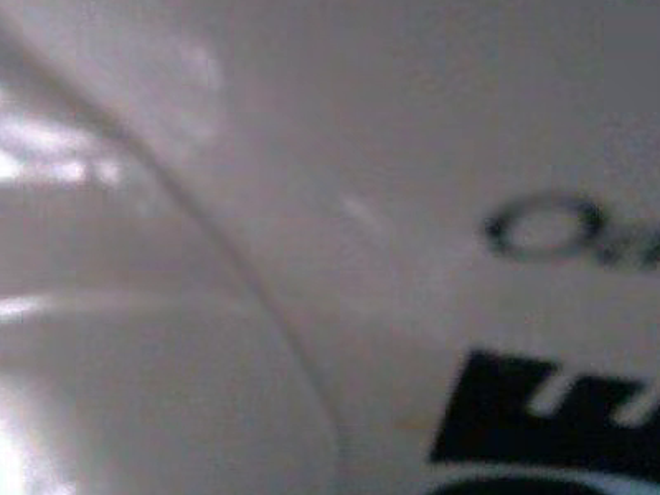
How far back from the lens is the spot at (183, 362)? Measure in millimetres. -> 57 mm or so.
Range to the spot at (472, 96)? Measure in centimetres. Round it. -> Roughly 5 cm from the viewpoint.
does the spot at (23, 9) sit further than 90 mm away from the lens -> No.
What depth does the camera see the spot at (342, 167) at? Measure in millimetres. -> The depth is 54 mm.
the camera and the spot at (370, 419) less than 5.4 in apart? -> Yes.
